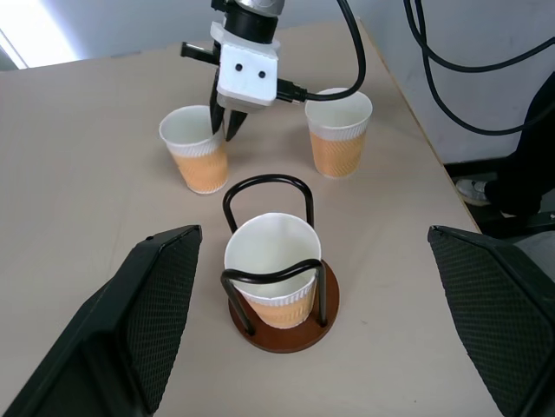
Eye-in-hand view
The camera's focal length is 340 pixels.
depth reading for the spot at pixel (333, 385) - 11 inches
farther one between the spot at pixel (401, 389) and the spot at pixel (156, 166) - The spot at pixel (156, 166)
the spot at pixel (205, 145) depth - 14 inches
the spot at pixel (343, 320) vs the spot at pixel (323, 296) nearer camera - The spot at pixel (323, 296)
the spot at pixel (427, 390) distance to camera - 11 inches
